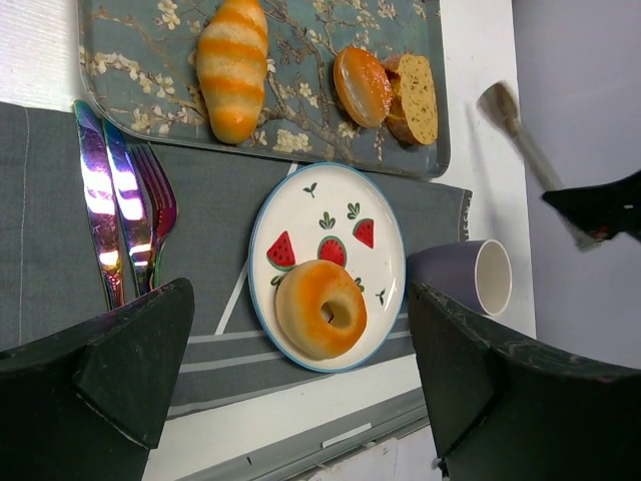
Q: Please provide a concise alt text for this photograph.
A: A robot gripper is positioned above a table set with bread, a decorated plate, iridescent cutlery and a purple cup.
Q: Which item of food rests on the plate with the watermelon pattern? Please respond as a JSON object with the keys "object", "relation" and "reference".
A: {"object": "ring-shaped bread", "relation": "on", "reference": "plate with watermelon pattern"}
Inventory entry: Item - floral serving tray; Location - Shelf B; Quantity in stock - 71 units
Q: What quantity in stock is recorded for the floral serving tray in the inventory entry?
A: 71 units
Q: Checking: how far is the plate located at (301, 214) from my camera right now in centimeters?
A: 38.0 cm
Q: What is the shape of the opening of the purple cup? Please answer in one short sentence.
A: The opening of the purple cup is round, appearing as an oval from this angle.
